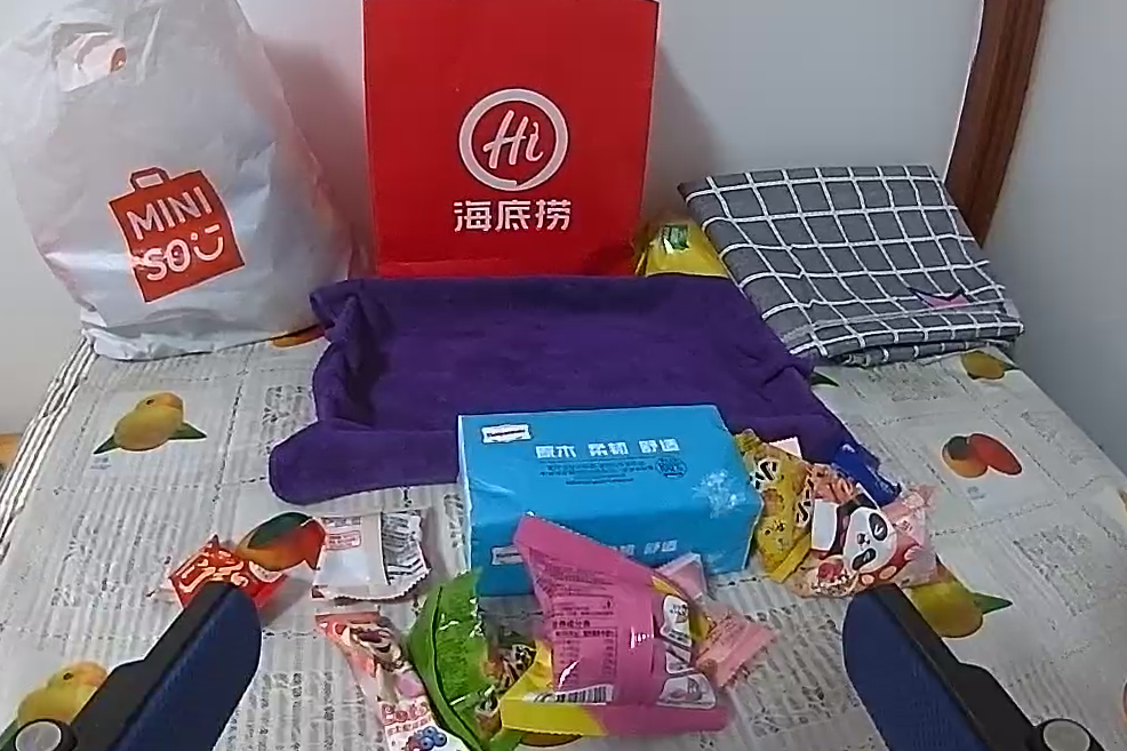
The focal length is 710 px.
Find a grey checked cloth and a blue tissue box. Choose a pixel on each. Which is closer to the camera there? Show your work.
Grey checked cloth: pixel (865, 268), depth ~ 64.6 cm
Blue tissue box: pixel (656, 484), depth ~ 35.9 cm
Comparison: 35.9 < 64.6
Answer: blue tissue box
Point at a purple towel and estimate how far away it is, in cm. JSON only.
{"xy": [422, 354], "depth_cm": 54.6}
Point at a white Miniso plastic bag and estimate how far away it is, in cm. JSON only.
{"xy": [167, 184], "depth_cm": 44.4}
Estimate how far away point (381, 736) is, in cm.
28.8
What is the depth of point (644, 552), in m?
0.364
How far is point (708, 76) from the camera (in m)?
0.636
